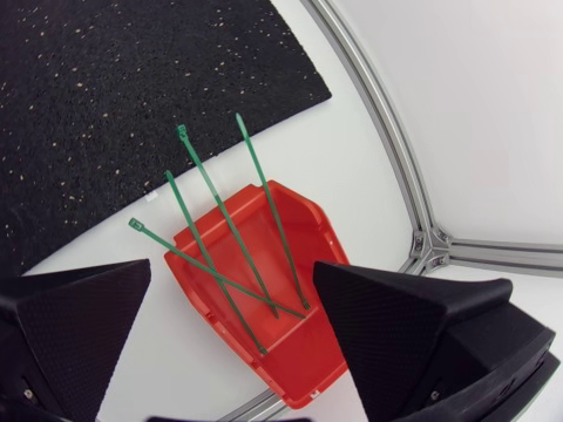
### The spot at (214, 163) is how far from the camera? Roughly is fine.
Around 0.32 meters.

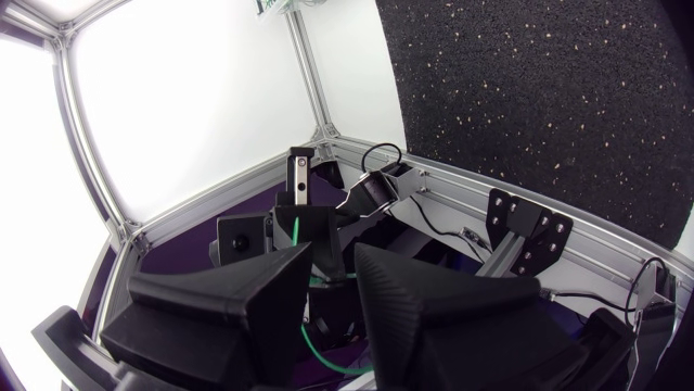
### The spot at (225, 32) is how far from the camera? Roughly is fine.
Around 0.58 meters.

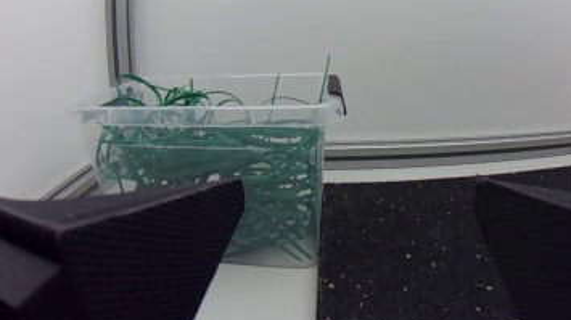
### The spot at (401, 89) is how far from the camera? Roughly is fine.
Around 0.60 meters.

